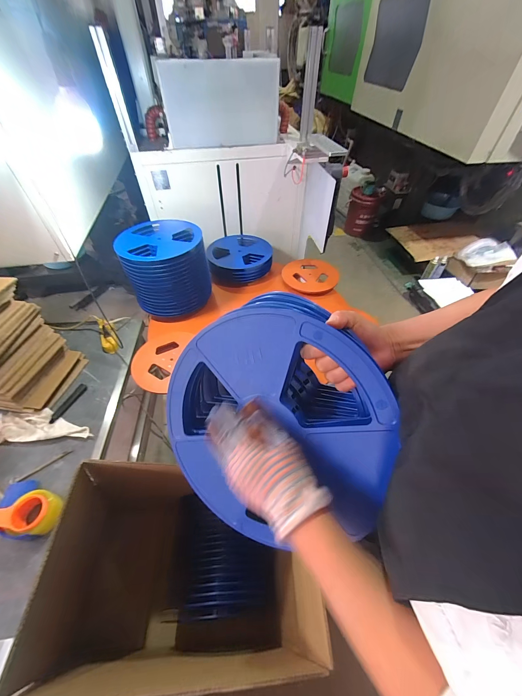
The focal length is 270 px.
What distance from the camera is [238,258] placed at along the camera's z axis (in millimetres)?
1245

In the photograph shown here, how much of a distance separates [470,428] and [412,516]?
8.2 centimetres

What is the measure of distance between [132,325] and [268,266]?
0.663m

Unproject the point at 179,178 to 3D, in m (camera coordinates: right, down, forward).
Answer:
(-0.356, -0.740, 1.165)

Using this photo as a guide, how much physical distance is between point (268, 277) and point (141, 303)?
580mm

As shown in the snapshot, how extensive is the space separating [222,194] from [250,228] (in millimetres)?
221

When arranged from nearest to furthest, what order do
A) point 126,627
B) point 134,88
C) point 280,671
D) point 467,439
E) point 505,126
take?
point 467,439
point 280,671
point 126,627
point 134,88
point 505,126

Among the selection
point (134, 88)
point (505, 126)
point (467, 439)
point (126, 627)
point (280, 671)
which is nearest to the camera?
point (467, 439)

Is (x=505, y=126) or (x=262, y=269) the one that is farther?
(x=505, y=126)

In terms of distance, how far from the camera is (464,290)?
1820 millimetres

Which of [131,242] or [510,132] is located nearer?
[131,242]

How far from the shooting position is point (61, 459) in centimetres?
80.0

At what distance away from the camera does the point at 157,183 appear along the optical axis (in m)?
1.148

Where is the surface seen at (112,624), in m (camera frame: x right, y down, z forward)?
(-0.421, 0.786, 0.757)

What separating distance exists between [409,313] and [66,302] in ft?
7.812

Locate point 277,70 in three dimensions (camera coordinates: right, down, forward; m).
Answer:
(0.064, -1.098, 1.054)

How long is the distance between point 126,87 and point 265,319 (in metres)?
1.281

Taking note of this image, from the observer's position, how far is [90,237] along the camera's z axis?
1.706 m

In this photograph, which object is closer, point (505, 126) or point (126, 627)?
point (126, 627)

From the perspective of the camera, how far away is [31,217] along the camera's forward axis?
0.763 m

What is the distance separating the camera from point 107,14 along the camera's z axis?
130.2 centimetres

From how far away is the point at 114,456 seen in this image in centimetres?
120.3

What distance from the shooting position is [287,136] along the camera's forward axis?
1.237m
